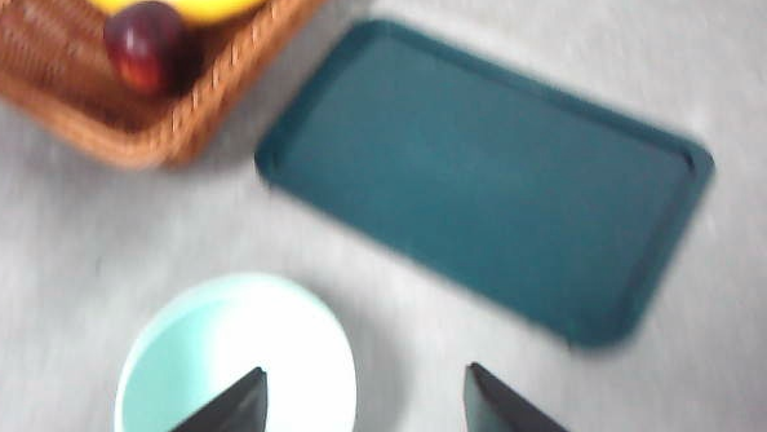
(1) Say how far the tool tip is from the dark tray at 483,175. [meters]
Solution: The fingertips are 0.279 m from the dark tray at 483,175.
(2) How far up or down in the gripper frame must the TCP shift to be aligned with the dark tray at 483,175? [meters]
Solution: In gripper coordinates, the vertical correction needed to align with the dark tray at 483,175 is 0.024 m down.
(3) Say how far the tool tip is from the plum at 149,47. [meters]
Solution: The fingertips are 0.326 m from the plum at 149,47.
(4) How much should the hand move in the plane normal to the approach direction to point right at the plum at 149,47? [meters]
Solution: The sideways and vertical offset from the gripper's axis to the plum at 149,47 is 0.138 m left and 0.054 m up.
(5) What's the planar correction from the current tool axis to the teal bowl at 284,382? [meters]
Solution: To line the gripper up with the teal bowl at 284,382 in its own frame, it should move 0.047 m left and 0.127 m down.
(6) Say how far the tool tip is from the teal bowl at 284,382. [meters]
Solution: The fingertips are 0.230 m from the teal bowl at 284,382.
